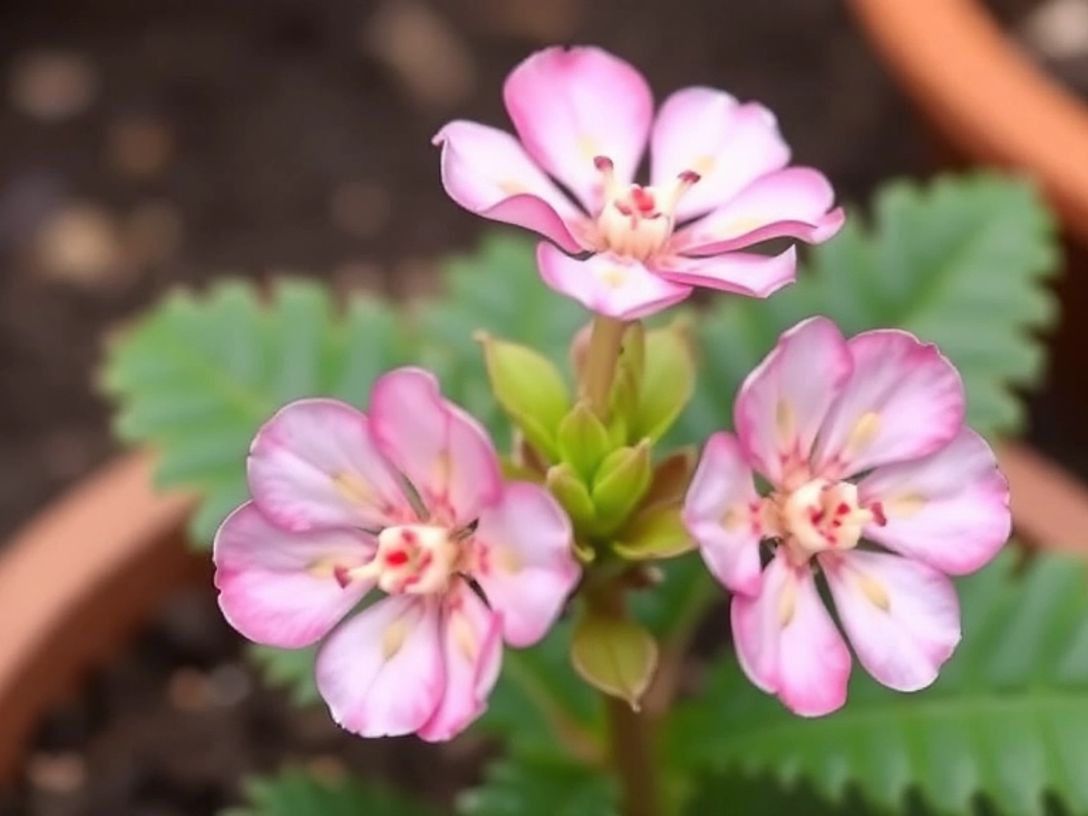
Camera distance of the pink flower at (622,214)? Use centimetres. Just the number. -> 17.4
What depth does the camera see the green bud at (527,390) at? Use centimetres. Just the number. -> 18.9
Kindly provide the distance between the flower center at (412,561) and the pink flower at (622,214). Use centimetres. Just the number. -> 2.6
